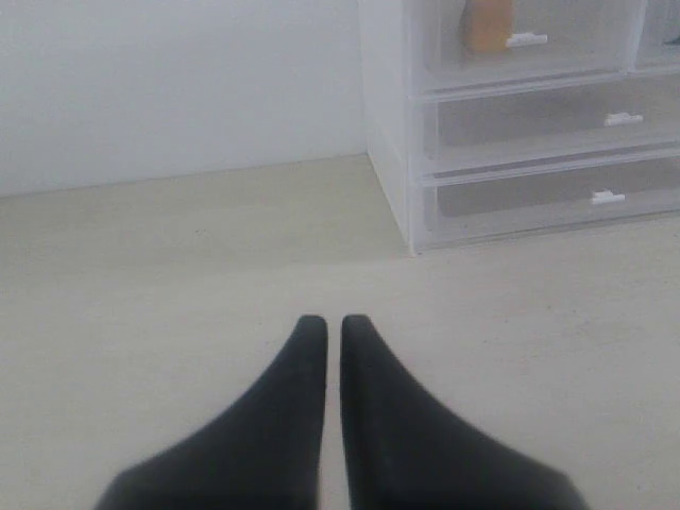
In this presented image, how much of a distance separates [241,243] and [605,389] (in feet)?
1.146

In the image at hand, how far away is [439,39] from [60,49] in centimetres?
43.6

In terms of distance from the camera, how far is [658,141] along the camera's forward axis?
0.453 metres

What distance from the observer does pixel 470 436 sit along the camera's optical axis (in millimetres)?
68

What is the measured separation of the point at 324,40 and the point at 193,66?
155mm

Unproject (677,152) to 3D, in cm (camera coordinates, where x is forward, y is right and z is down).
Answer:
(45.3, 29.1, -6.8)

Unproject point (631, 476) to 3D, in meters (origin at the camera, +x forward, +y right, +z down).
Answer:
(0.288, 0.160, 0.134)

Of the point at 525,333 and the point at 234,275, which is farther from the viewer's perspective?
the point at 234,275

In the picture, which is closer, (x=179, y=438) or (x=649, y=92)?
(x=179, y=438)

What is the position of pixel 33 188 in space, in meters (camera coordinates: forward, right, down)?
(0.679, -0.391, -0.055)

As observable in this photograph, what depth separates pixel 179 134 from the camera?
65.4 cm

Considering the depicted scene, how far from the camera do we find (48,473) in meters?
0.332

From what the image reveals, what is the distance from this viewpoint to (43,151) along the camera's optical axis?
0.653 meters

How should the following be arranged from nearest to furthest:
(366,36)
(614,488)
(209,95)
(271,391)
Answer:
(271,391), (614,488), (366,36), (209,95)

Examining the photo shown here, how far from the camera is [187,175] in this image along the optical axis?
685 millimetres

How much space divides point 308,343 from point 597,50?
0.405 meters

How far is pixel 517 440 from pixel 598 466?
0.143 feet

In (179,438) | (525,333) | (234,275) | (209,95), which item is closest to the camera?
(179,438)

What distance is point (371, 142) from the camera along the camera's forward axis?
64.4 cm

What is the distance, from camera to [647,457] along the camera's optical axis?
296 millimetres

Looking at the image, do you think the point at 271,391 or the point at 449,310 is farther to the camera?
the point at 449,310

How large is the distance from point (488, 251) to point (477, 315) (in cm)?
9.0

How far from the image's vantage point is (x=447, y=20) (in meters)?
0.389
